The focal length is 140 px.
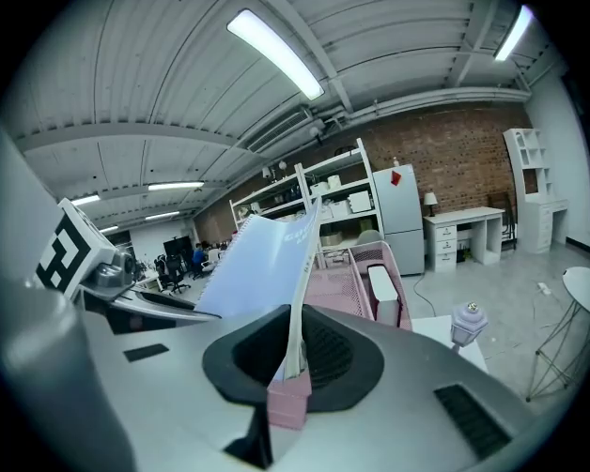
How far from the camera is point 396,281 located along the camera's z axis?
257 millimetres

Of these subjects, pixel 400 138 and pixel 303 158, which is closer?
pixel 400 138

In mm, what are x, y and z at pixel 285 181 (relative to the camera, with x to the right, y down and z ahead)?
(-169, -933, 2325)

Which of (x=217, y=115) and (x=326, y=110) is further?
(x=326, y=110)

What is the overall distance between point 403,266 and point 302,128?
2656mm

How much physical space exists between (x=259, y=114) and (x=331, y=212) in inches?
75.93

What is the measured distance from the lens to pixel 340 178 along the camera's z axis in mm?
2397

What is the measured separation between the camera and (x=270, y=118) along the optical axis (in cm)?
169.1

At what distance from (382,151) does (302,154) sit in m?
1.531

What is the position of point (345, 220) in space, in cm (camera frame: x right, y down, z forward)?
(91.8, -27.4, 249.4)

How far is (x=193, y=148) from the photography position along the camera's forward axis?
2.015 m

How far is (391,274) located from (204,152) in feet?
10.911

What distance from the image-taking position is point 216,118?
155.3cm

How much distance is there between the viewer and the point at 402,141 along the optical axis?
1.694 m

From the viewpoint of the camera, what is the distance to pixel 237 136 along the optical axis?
217.6cm

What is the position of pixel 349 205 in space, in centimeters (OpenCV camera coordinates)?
(79.4, -44.2, 198.0)

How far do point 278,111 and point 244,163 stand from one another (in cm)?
203.2

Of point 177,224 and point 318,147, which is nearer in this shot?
point 318,147

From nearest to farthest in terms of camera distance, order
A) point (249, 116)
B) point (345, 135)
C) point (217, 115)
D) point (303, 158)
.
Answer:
point (217, 115) → point (249, 116) → point (345, 135) → point (303, 158)

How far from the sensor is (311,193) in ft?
7.301

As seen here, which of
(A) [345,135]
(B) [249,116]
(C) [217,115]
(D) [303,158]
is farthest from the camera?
(D) [303,158]

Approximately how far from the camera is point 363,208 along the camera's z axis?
1808 mm

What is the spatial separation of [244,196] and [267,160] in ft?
4.272
